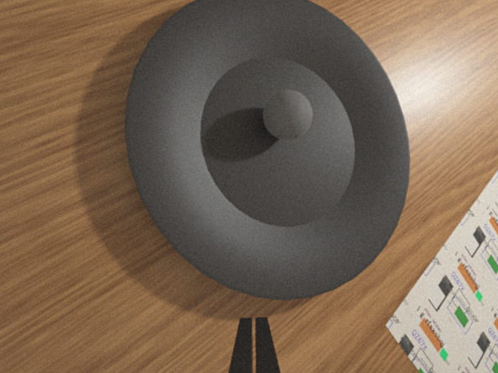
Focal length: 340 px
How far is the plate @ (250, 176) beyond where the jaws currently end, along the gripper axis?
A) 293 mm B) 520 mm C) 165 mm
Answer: C
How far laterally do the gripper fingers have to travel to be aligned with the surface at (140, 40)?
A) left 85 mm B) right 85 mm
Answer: A
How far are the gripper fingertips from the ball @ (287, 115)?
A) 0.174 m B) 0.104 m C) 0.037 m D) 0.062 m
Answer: A
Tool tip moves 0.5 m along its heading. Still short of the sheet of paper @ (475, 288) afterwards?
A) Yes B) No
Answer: B
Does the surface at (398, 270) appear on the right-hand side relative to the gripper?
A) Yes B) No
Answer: A
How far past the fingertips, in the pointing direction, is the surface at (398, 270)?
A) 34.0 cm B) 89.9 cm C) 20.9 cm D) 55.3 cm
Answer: C
